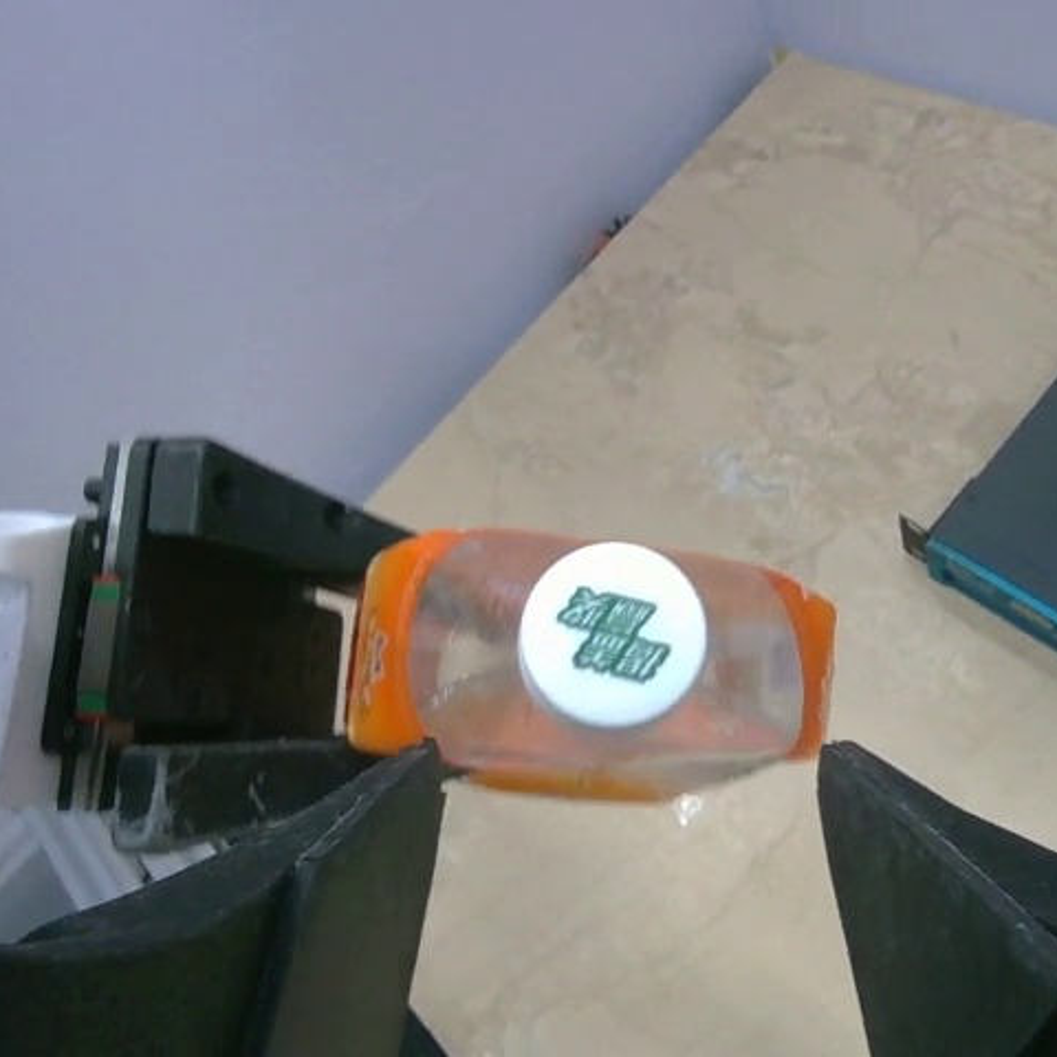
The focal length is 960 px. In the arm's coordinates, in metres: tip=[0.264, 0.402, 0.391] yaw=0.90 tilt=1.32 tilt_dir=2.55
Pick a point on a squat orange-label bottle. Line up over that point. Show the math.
Squat orange-label bottle: at (611, 670)
Where the gripper would land: (885, 1028)
Gap right in the picture ≈ -0.002 m
Gap up in the picture ≈ 0.015 m
Picture right, in the arm's axes = (cos(yaw), sin(yaw)) = (cos(0.90), sin(0.90)) = (0.622, 0.783)
Picture up, in the arm's axes = (-sin(yaw), cos(yaw)) = (-0.783, 0.622)
Move = gap right · picture right + gap up · picture up = -0.002 · (0.622, 0.783) + 0.015 · (-0.783, 0.622) = (-0.013, 0.008) m
Target = tip + move = (0.264, 0.402) + (-0.013, 0.008) = (0.251, 0.410) m
Length of the move = √((-0.013)² + 0.008²) = 0.015 m
Lined up before the move (within 0.02 m)? 0.015 < 0.02, so yes
